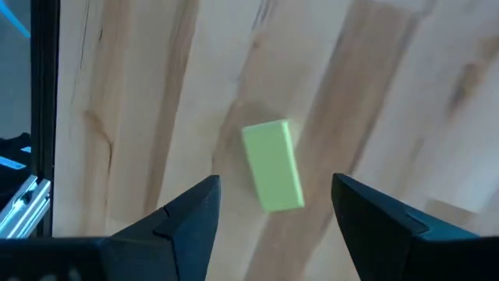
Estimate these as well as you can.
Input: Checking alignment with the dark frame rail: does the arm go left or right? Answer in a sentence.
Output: To line up with the dark frame rail, the gripper must shift left.
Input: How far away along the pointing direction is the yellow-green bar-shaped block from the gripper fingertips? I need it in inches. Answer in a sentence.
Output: The forward distance from the fingertips along the tool axis to the yellow-green bar-shaped block is 2.7 inches.
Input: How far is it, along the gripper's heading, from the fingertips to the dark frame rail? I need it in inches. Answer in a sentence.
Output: To be level with the dark frame rail, the gripper must still advance 3.7 inches.
